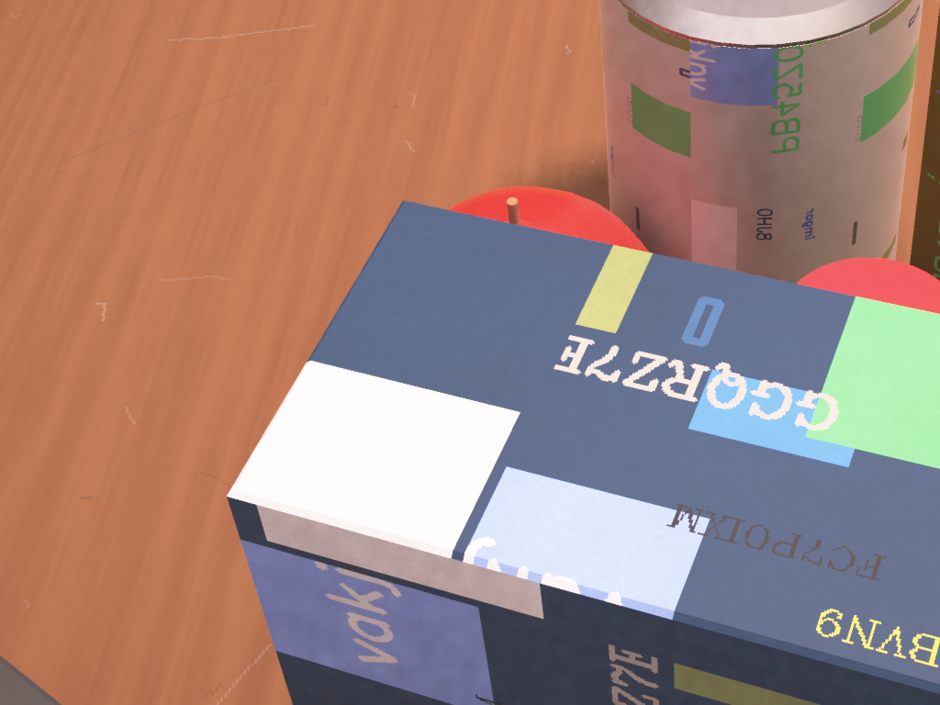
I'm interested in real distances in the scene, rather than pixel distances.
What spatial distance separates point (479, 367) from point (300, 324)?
0.803 feet

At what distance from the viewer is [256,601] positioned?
17.20 inches

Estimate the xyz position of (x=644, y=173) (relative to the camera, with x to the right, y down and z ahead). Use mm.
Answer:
(42, -43, 436)

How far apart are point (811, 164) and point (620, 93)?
0.047 m

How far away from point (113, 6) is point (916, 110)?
0.849 ft

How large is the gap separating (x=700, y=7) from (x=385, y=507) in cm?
19.0

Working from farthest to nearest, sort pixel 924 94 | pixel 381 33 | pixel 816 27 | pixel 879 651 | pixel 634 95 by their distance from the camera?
pixel 381 33, pixel 924 94, pixel 634 95, pixel 816 27, pixel 879 651

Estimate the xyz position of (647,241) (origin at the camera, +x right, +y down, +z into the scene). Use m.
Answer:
(0.044, -0.027, 0.453)

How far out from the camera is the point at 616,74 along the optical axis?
0.426 meters

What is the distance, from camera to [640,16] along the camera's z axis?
40.2 cm

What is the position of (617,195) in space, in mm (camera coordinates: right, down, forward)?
(37, -39, 459)

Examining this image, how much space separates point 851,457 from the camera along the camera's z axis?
0.240 meters

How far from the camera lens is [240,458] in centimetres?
46.7

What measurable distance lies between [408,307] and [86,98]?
33.2 cm

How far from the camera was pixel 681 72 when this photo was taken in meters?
0.404

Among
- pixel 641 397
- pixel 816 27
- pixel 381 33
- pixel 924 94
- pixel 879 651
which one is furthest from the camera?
pixel 381 33

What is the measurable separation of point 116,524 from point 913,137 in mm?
247

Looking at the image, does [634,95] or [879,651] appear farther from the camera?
[634,95]

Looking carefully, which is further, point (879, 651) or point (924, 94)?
point (924, 94)

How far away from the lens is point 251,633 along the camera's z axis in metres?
0.431

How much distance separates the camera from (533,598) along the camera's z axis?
0.772ft

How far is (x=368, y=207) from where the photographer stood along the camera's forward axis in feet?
1.722

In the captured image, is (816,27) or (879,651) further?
(816,27)
